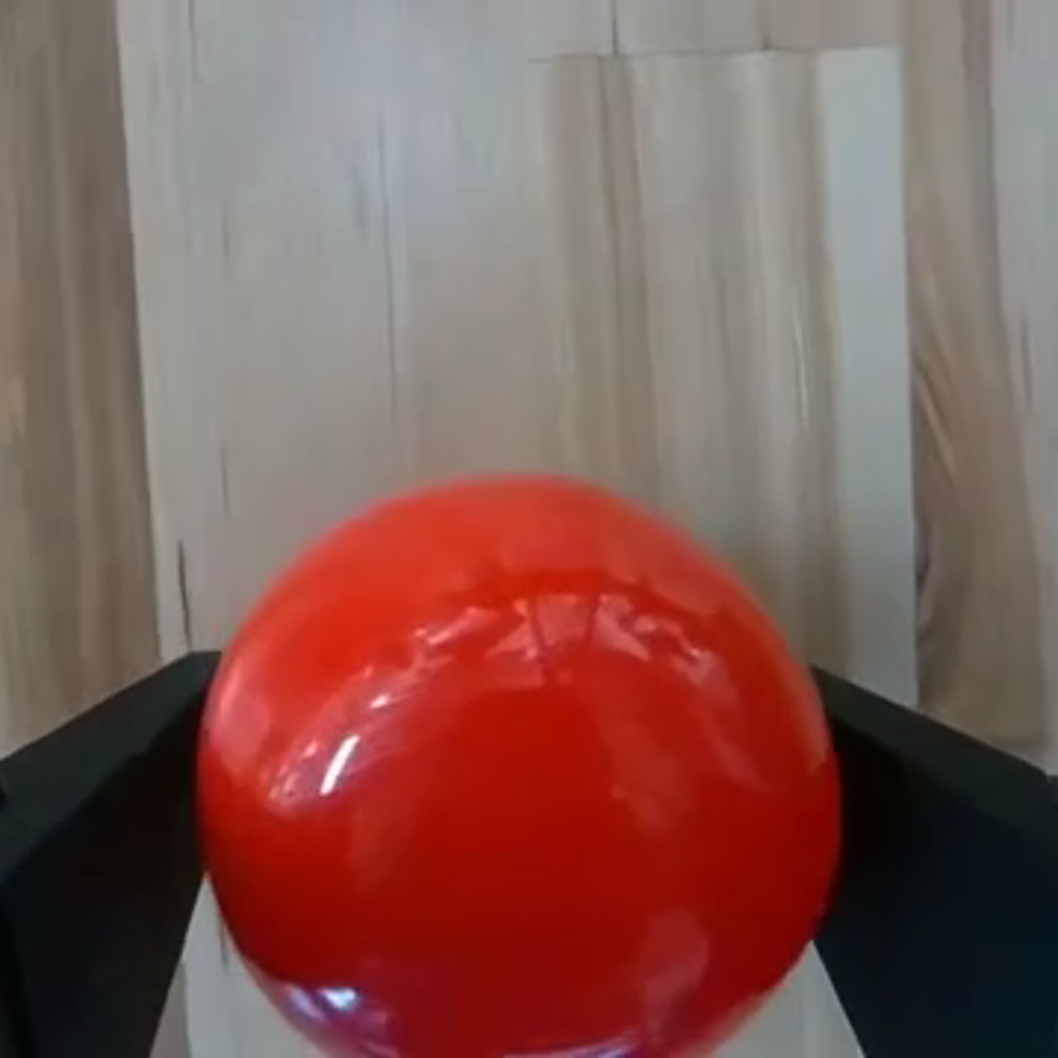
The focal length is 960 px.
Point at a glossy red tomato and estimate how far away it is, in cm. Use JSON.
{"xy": [523, 808], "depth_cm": 6.9}
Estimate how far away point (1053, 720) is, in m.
0.11
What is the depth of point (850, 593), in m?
0.10
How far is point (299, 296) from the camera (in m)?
0.10
